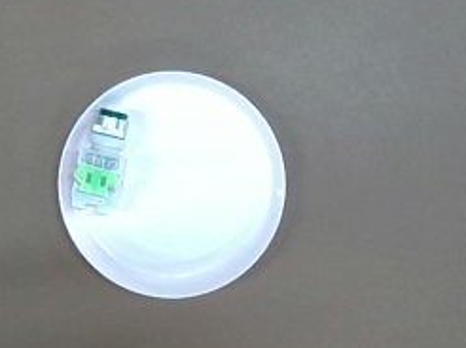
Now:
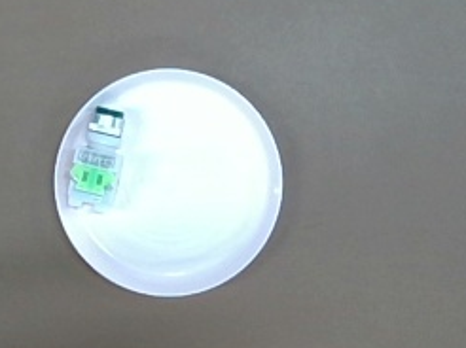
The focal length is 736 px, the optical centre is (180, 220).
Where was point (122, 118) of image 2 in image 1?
[126, 120]
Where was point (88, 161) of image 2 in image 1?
[91, 163]
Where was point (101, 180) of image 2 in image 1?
[104, 182]
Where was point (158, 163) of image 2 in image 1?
[161, 165]
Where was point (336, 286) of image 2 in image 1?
[338, 289]
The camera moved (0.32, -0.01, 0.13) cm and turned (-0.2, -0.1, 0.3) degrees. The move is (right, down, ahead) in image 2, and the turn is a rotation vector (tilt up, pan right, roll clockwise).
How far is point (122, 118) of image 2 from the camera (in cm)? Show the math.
Same point in image 1: (126, 120)
Lens distortion: small
With the camera's turn undone = (126, 120) rotated by (0.2, 0.1, -0.3) degrees = (127, 118)
Disparity in x = 127 − 122 = 5 px, too small to triangulate
Depth by eye ≈ 57.6 cm
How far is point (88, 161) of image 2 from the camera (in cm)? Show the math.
Same point in image 1: (91, 163)
Lens distortion: small
With the camera's turn undone = (91, 163) rotated by (0.2, 0.1, -0.3) degrees = (92, 161)
Disparity in x = 92 − 88 = 4 px, too small to triangulate
Depth by eye ≈ 57.8 cm
